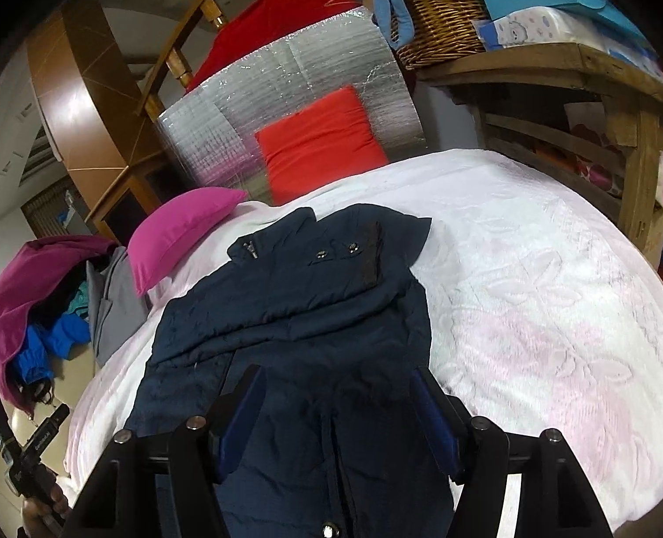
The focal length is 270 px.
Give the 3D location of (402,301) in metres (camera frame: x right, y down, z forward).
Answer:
(0.067, 0.030, 0.248)

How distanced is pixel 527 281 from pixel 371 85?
0.905 metres

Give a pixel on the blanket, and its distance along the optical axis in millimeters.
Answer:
(527, 295), 215 millimeters

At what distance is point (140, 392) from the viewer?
1.103ft

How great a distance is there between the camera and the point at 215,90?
816 mm

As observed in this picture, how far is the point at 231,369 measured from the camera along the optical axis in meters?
0.286

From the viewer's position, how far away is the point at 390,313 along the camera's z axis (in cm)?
24.8

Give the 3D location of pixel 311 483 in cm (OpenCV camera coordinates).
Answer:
(-1.5, 14.9, 14.5)

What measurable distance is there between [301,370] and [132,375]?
1.475 ft

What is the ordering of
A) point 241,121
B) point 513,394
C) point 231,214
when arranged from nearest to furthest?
point 513,394 → point 231,214 → point 241,121

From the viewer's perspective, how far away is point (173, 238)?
0.611 metres

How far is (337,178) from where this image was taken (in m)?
0.789

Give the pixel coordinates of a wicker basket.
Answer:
(440, 23)

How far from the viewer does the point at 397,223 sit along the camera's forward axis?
33.0cm

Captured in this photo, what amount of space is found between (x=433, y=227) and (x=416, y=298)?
6.55 inches

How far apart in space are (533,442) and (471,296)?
0.208 m

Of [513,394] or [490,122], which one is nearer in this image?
[513,394]

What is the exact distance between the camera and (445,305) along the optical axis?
0.837ft

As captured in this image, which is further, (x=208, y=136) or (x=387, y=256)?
(x=208, y=136)

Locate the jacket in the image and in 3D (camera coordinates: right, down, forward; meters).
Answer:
(296, 305), at (-0.037, 0.038, 0.279)
